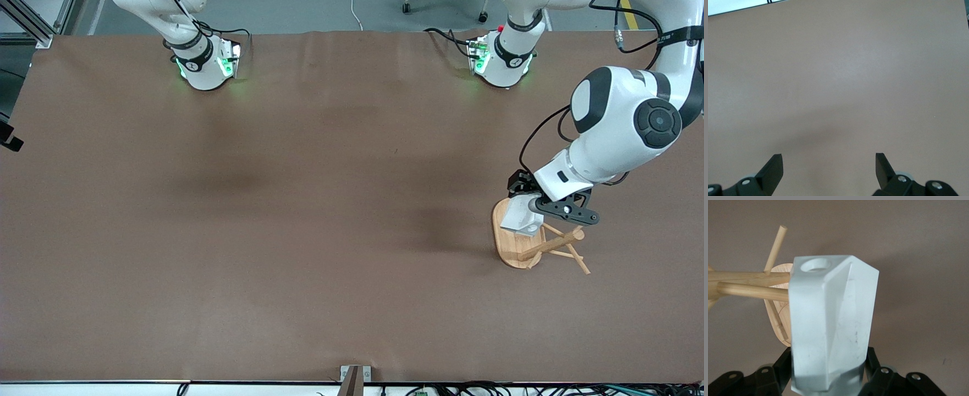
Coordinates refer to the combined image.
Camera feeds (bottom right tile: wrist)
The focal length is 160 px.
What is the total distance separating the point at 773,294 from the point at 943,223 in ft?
1.502

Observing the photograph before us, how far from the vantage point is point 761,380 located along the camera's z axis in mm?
98

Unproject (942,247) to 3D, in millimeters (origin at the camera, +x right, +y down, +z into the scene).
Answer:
(263, -133, 404)

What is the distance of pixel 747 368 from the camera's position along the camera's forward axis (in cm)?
41.1

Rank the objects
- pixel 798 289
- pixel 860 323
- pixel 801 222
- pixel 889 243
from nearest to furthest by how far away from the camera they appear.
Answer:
pixel 798 289
pixel 860 323
pixel 801 222
pixel 889 243

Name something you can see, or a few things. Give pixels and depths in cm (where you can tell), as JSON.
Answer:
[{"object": "rack", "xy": [744, 283]}, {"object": "cup", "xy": [830, 326], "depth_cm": 10.2}]

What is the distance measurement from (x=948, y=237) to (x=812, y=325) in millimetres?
459

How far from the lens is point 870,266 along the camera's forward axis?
0.120 m

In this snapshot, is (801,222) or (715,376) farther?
(715,376)

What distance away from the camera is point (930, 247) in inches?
15.80

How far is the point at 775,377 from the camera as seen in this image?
0.105 m

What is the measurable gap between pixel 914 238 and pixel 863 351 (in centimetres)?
37.0

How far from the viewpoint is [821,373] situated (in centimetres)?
10.5

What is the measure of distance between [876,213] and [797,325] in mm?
378

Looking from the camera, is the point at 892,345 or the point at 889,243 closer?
the point at 889,243

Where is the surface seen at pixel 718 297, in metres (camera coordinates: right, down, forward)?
(-0.101, -0.002, 0.130)

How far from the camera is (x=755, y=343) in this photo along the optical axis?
0.402 meters

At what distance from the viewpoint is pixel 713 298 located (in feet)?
0.412
